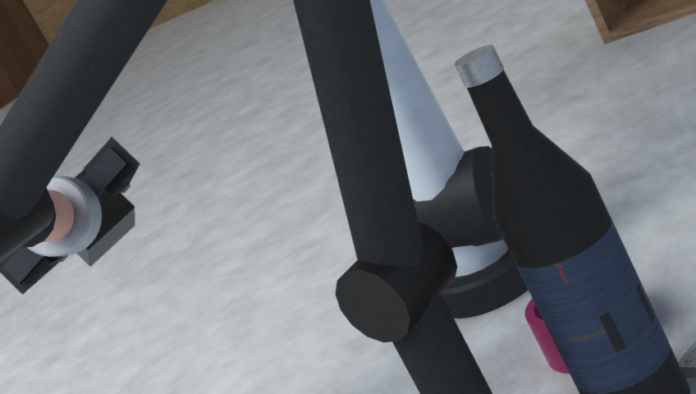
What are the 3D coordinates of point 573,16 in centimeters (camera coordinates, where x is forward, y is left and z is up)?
(212.2, -36.6, 29.4)

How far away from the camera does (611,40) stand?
1.885m

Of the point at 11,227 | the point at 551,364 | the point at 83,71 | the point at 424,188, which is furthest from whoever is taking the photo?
the point at 424,188

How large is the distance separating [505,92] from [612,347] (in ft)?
0.652

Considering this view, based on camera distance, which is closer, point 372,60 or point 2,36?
point 372,60

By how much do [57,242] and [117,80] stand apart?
10.264 feet

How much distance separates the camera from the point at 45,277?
2227mm

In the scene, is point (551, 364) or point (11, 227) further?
point (551, 364)

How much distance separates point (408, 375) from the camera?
122.2 centimetres

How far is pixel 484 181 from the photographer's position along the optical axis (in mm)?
1246

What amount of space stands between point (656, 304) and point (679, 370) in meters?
0.161

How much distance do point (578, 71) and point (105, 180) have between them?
96.1cm

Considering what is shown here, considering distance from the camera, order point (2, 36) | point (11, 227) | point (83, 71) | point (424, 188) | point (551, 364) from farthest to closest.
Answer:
1. point (2, 36)
2. point (424, 188)
3. point (551, 364)
4. point (11, 227)
5. point (83, 71)

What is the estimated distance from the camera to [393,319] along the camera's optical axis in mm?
897

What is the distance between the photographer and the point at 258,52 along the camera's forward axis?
3.266 m

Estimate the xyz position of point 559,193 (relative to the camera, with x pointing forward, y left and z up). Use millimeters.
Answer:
(899, -146, 3)

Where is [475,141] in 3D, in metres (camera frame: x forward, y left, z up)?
(1.769, -0.173, 0.075)

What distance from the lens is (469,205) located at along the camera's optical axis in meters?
1.228

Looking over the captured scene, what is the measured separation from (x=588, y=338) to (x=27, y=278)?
44.8cm

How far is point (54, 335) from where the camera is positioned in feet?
6.209

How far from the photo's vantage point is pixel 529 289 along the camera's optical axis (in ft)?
3.097

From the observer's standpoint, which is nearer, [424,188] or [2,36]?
[424,188]

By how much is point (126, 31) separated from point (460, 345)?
0.324m
